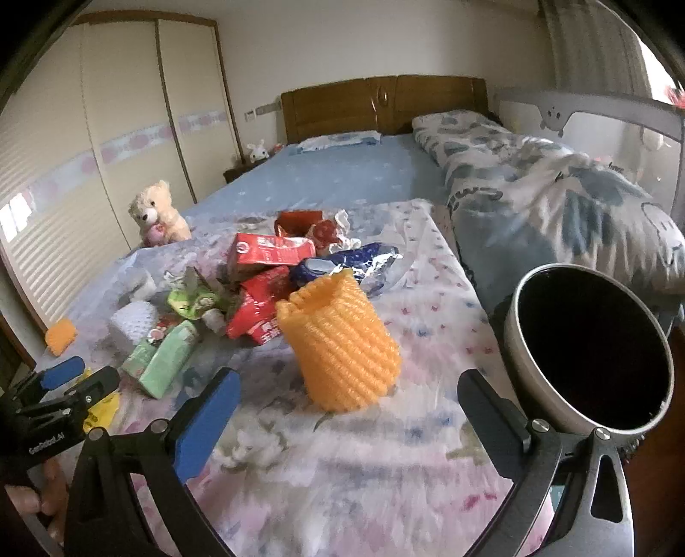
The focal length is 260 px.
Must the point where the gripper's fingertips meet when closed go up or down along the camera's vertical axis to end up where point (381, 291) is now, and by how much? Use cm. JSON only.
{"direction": "up", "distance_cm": 3.8}

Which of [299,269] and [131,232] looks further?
[131,232]

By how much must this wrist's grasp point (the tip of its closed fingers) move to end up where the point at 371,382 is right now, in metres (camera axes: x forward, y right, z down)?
(0.020, 0.013, 0.016)

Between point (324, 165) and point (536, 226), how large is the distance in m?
1.159

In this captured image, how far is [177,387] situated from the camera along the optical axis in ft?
0.644

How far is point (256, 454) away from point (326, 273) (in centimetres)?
14.6

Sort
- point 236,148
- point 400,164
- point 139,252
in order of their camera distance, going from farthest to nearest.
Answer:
point 236,148 > point 400,164 > point 139,252

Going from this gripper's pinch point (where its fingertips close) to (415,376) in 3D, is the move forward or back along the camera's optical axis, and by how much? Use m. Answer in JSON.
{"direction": "forward", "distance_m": 0.048}

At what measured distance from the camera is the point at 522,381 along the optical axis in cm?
15.0

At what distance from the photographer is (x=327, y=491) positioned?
0.122 meters

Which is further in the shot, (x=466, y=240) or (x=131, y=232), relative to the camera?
(x=131, y=232)

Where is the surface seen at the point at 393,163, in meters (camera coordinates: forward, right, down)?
(1.063, 0.200, -0.578)

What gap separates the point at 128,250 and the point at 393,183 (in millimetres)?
1579

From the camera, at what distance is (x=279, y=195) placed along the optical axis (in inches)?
35.95

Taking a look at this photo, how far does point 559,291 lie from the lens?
0.739ft

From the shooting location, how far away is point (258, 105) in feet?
6.368

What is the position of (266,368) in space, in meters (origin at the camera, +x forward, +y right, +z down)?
(0.204, -0.068, 0.061)

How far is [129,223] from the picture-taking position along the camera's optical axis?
118.9cm

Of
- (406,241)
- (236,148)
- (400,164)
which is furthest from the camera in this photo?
(236,148)

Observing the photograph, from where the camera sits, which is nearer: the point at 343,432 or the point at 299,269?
the point at 343,432

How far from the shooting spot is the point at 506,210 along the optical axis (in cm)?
33.2

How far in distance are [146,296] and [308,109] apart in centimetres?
225.2

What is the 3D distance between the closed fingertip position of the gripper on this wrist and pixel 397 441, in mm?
62

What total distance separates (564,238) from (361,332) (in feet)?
1.092

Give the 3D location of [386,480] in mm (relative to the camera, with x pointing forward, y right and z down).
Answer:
(123, 22, 106)

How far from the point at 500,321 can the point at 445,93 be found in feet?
7.433

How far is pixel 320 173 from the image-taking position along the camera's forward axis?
108.2 cm
